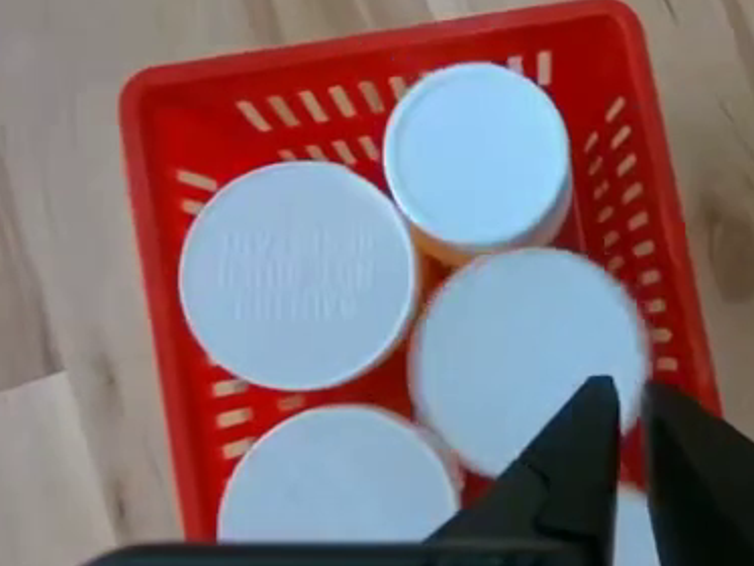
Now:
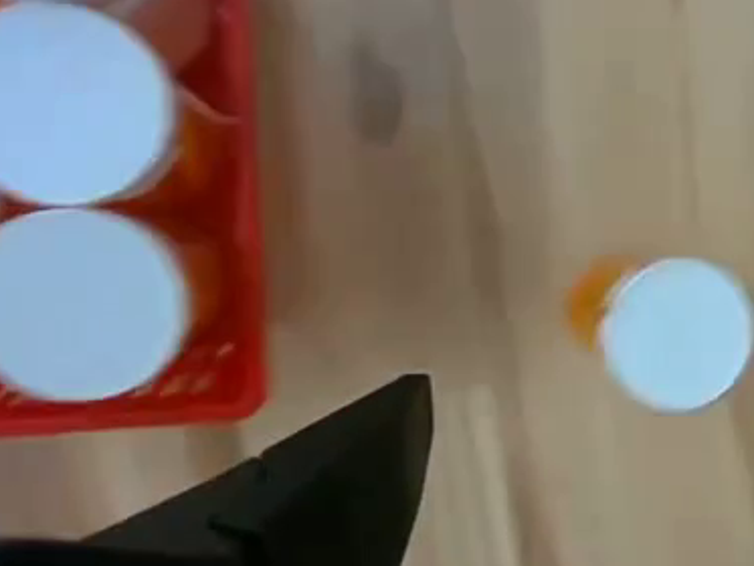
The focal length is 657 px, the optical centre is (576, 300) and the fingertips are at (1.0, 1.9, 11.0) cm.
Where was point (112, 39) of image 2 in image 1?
[580, 275]
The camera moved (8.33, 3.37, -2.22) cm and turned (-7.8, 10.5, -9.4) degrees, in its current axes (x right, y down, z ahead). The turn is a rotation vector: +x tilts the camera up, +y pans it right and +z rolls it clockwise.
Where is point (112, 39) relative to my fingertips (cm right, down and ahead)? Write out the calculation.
In image 1: (580, 275)
Lens distortion: small
With the camera's turn undone = (580, 275) rotated by (7.8, -10.5, 9.4) degrees = (470, 174)
Shift in x = 470 − 112 = 358 px
Pixels from centre = 470 − 576 = -106 px
Depth = (focal length × move right − pixels from centre × move ahead) / shift = (657 × 8.33 − (-106) × (-2.22)) / 358 = (5472.81 − 235.32) / 358 = 5237.49 / 358 = 14.6 cm
Right of the camera ≈ -10.5 cm
Down from the camera ≈ -5.9 cm
Offset = (right, down, depth) − fingertips = (-10.5, -5.9, 14.6) − (1.0, 1.9, 11.0) = (-11.5, -7.8, 3.6) cm
Would the fingertips close on that exact spot? no
